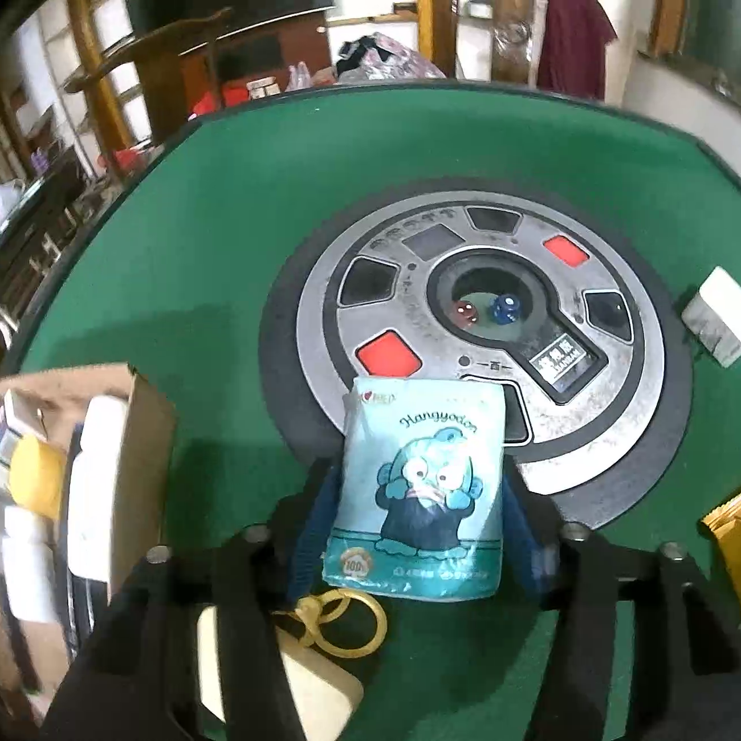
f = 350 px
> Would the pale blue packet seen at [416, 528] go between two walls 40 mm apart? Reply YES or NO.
NO
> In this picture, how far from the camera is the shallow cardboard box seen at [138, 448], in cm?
10.7 cm
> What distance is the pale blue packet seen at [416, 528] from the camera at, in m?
0.104 m
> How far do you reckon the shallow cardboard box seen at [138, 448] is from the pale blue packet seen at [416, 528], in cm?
11.3 cm
